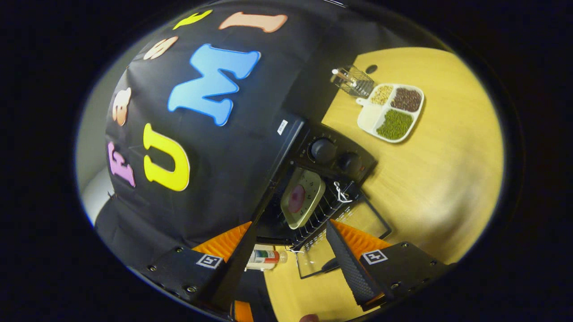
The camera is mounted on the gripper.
> From the camera's point of view, which is nearer: pixel <196, 103> or pixel <237, 174>?
pixel <196, 103>
> I need to know if pixel <293, 61> is closer than 920 millimeters to the camera. Write 1 for yes and 0 for no.
1
> Roughly how far is pixel <364, 181> from pixel <222, 116> in the actual scene? (Unit: mm)
470 millimeters
> Depth to pixel <364, 181>, please. (Unit: mm)
253 millimeters
> depth of pixel <358, 179>
(Unit: mm)
240 millimeters
> Judging from the image, how far is pixel <196, 103> from pixel <335, 86>? (Unit: mm)
508 millimeters
> Estimate the distance between the camera and pixel <335, 86>. (Unit: mm)
437 millimeters
